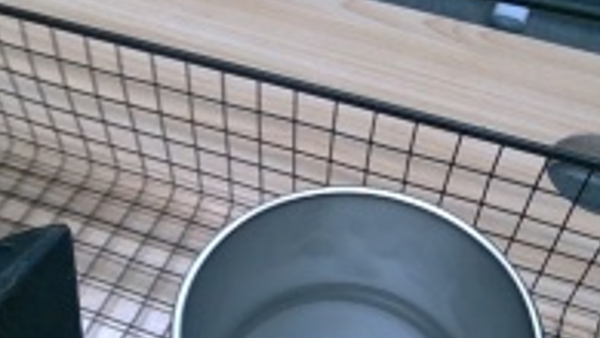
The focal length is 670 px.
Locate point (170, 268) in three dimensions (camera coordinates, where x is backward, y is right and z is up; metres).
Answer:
(-0.251, -0.049, -0.038)

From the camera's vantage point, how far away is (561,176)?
289mm

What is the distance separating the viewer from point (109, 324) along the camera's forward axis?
0.233 meters

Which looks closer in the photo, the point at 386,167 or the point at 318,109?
the point at 386,167

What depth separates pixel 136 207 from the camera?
272mm

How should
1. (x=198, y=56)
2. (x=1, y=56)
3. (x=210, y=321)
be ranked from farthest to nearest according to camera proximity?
(x=1, y=56) → (x=198, y=56) → (x=210, y=321)

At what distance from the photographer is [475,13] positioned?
1.456m

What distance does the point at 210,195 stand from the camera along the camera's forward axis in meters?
0.277

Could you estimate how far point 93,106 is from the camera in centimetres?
31.4

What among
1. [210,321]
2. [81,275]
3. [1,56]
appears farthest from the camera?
[1,56]

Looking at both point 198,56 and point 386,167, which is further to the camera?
point 386,167

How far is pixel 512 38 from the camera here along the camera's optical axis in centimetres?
35.8

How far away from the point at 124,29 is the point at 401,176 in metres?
0.169

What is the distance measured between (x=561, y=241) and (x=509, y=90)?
0.091 meters

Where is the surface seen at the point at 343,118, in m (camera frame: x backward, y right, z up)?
(-0.314, 0.020, 0.023)

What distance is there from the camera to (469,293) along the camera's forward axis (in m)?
0.160

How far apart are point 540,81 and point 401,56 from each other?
6.8 cm

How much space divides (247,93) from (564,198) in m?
0.150

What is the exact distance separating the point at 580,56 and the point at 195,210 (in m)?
0.213

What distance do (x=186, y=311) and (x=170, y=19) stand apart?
25.1 centimetres

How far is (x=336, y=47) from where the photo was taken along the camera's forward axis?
1.144ft

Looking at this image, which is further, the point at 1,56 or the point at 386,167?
the point at 1,56

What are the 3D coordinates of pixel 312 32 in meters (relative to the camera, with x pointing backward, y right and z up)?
(-0.358, 0.006, 0.070)
